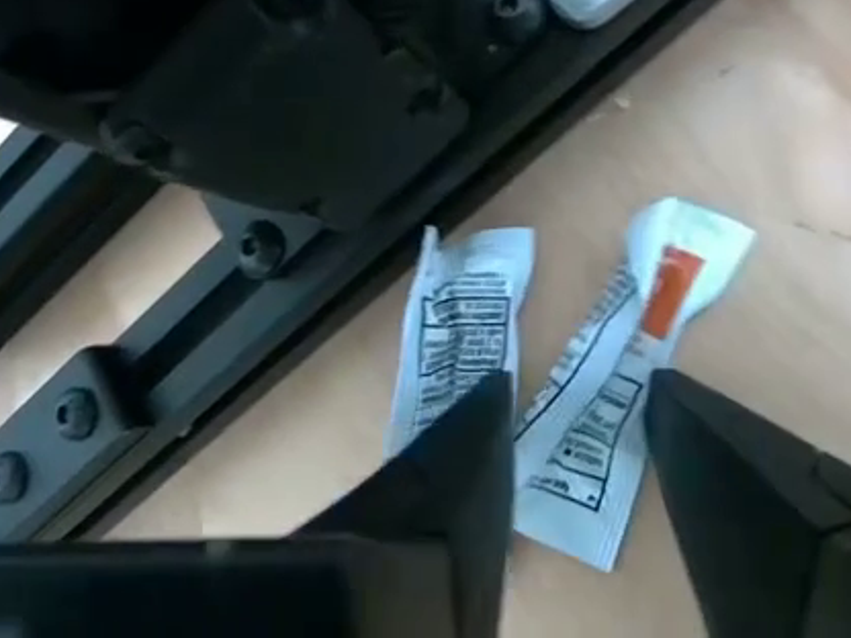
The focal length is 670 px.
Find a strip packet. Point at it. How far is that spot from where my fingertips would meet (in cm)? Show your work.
Where the fingertips would meet: at (580, 392), depth ~ 11.0 cm
Strip packet: at (579, 438), depth ~ 10.7 cm
Ahead = object depth - fingertip depth = 10.7 - 11.0 = -0.3 cm
Right of the fingertips ~ 0.0 cm
Down from the fingertips ~ 0.7 cm
Distance = sqrt(ahead**2 + right**2 + down**2) = sqrt((-0.3)**2 + 0.0**2 + 0.7**2) = 0.8 cm
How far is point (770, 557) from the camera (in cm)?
6.7
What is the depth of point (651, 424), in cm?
10.6
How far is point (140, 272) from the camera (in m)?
0.140
